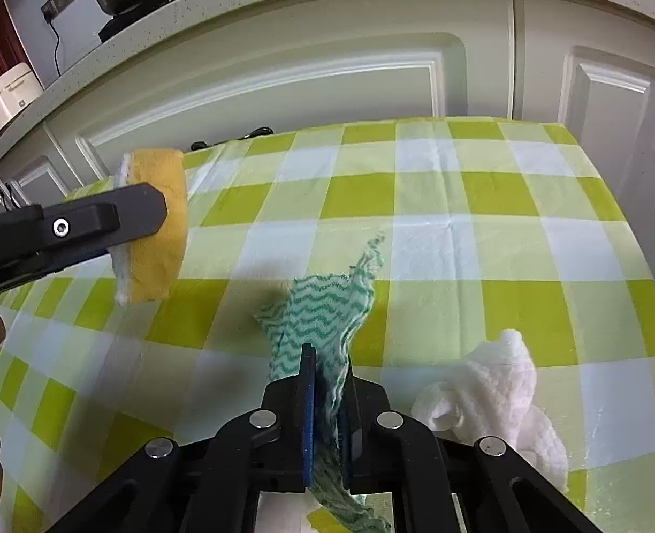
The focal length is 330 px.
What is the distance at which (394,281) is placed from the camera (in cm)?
20.1

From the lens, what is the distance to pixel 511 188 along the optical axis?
0.232 metres

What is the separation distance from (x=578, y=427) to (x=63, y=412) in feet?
1.157

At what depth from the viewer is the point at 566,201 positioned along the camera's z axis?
0.212 m

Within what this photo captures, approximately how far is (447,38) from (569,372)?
326mm

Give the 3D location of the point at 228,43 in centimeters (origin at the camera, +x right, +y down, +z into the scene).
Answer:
(-11.2, -25.8, 30.6)

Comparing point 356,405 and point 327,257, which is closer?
point 356,405

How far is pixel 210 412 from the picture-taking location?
0.556ft

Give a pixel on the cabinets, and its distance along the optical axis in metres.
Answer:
(319, 71), 0.331 metres

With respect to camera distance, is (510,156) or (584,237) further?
(510,156)

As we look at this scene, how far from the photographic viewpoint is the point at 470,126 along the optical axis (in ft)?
0.995

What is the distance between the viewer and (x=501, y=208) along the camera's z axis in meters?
0.221

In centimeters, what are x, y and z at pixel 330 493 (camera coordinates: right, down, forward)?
(0.1, 7.6, 9.3)

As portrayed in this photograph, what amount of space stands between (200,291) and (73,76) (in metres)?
0.409

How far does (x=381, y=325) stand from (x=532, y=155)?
0.739 feet

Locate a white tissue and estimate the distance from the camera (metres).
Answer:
(496,392), 0.104 metres

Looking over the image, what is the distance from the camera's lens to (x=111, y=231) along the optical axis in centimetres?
9.1

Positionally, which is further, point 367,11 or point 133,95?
point 133,95

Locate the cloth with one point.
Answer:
(319, 307)

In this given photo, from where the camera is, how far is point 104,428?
17.2 centimetres
